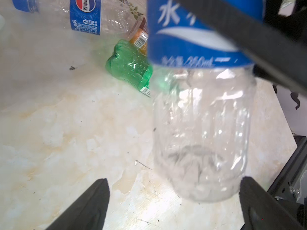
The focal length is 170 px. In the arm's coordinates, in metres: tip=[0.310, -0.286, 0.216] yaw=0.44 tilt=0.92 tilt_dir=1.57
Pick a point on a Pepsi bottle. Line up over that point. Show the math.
Pepsi bottle: pixel (85, 11)
Where the gripper would land: (106, 168)
Offset right in the picture ≈ -0.066 m
Offset up in the picture ≈ 0.208 m
Picture right, in the arm's axes = (cos(yaw), sin(yaw)) = (cos(0.44), sin(0.44)) = (0.905, 0.426)
Picture up, in the arm's axes = (-sin(yaw), cos(yaw)) = (-0.426, 0.905)
Move = offset right · picture right + offset up · picture up = -0.066 · (0.905, 0.426) + 0.208 · (-0.426, 0.905) = (-0.148, 0.160) m
Goal = tip + move = (0.310, -0.286) + (-0.148, 0.160) = (0.162, -0.126) m
Length of the move = √((-0.148)² + 0.160²) = 0.218 m
Lined up before the move (within 0.02 m)? 0.218 ≥ 0.02, so no
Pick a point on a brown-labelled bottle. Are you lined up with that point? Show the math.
Brown-labelled bottle: pixel (139, 39)
Where the gripper would land: (106, 168)
Offset right in the picture ≈ 0.020 m
Offset up in the picture ≈ 0.195 m
Picture right, in the arm's axes = (cos(yaw), sin(yaw)) = (cos(0.44), sin(0.44)) = (0.905, 0.426)
Picture up, in the arm's axes = (-sin(yaw), cos(yaw)) = (-0.426, 0.905)
Move = offset right · picture right + offset up · picture up = 0.020 · (0.905, 0.426) + 0.195 · (-0.426, 0.905) = (-0.065, 0.185) m
Goal = tip + move = (0.310, -0.286) + (-0.065, 0.185) = (0.245, -0.101) m
Length of the move = √((-0.065)² + 0.185²) = 0.196 m
Lined up (within 0.02 m)? 0.196 ≥ 0.02, so no
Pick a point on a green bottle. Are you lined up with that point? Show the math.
Green bottle: pixel (129, 64)
Where the gripper would land: (106, 168)
Offset right in the picture ≈ 0.009 m
Offset up in the picture ≈ 0.148 m
Picture right, in the arm's axes = (cos(yaw), sin(yaw)) = (cos(0.44), sin(0.44)) = (0.905, 0.426)
Picture up, in the arm's axes = (-sin(yaw), cos(yaw)) = (-0.426, 0.905)
Move = offset right · picture right + offset up · picture up = 0.009 · (0.905, 0.426) + 0.148 · (-0.426, 0.905) = (-0.055, 0.138) m
Goal = tip + move = (0.310, -0.286) + (-0.055, 0.138) = (0.255, -0.148) m
Length of the move = √((-0.055)² + 0.138²) = 0.149 m
Lined up (within 0.02 m)? 0.149 ≥ 0.02, so no
